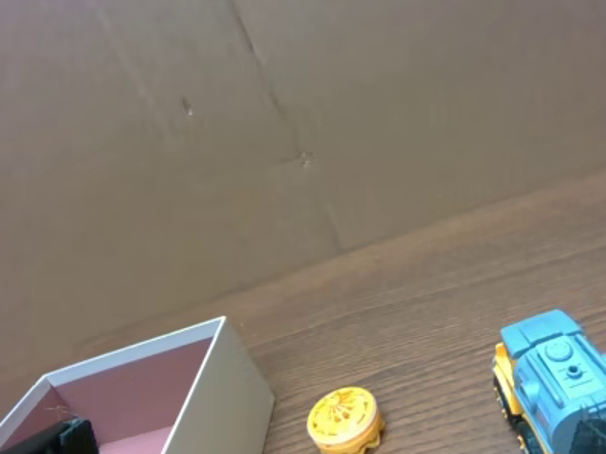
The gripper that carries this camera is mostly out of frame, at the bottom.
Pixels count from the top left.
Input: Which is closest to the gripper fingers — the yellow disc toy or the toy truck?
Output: the toy truck
